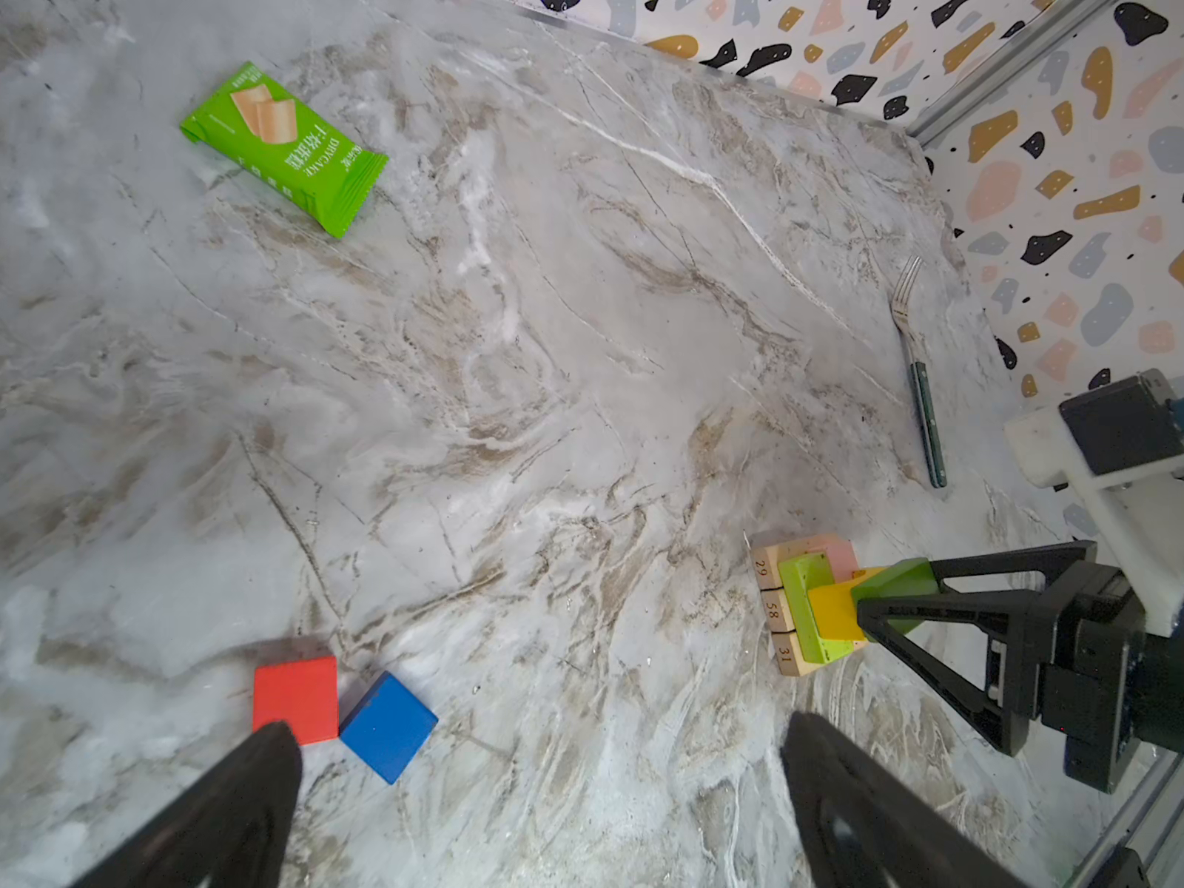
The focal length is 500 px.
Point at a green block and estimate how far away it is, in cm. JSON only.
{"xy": [802, 571], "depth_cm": 31.6}
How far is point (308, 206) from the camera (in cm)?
25.8
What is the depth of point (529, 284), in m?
0.32
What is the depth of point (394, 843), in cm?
21.5
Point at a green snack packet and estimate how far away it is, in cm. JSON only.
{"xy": [250, 118], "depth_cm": 25.0}
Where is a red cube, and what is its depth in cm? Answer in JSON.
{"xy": [294, 689], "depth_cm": 20.0}
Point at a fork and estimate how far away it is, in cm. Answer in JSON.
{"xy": [911, 269], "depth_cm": 54.1}
